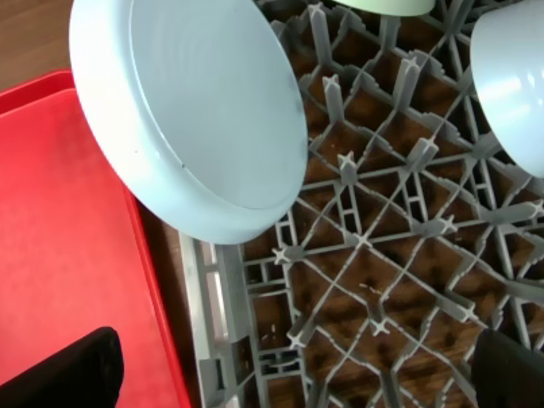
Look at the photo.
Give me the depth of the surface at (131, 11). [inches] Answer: 8.1 inches.
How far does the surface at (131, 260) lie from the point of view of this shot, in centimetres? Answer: 39.5 centimetres.
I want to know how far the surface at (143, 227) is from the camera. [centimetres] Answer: 39.3 centimetres.
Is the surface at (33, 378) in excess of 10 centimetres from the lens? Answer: No.
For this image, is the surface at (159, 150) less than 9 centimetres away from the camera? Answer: No.
